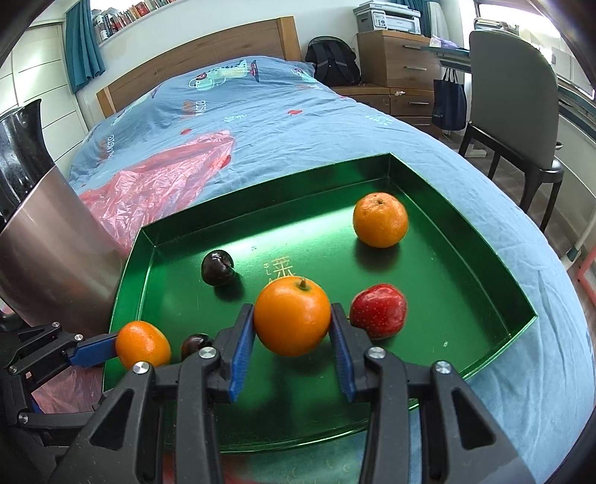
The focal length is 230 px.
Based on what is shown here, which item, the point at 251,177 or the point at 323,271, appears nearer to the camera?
the point at 323,271

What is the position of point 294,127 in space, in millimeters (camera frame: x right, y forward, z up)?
(6, 422, 251)

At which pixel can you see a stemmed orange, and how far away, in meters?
[292, 317], 0.098 meters

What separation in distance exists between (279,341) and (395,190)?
201 mm

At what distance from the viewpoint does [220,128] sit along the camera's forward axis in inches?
21.19

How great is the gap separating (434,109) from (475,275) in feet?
4.79

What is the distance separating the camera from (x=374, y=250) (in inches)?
7.04

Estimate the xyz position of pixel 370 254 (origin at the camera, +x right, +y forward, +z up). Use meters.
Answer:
(0.063, 0.177, -0.004)

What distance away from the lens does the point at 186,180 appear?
296mm

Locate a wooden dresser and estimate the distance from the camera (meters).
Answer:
(399, 71), 1.007 meters

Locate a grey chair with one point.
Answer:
(521,112)

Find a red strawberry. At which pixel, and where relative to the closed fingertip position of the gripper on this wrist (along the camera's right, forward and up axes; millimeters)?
[378, 311], offset (46, -14, 3)

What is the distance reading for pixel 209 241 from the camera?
22.5 centimetres

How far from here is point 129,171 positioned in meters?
0.43

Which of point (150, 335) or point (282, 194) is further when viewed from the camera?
point (282, 194)

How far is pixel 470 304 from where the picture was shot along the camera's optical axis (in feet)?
0.42

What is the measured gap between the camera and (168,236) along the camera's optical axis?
23.7 cm

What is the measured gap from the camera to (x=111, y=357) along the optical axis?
108 millimetres

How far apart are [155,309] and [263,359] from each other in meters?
0.12

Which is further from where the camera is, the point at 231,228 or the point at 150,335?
the point at 231,228

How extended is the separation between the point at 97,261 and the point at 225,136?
1.364 ft
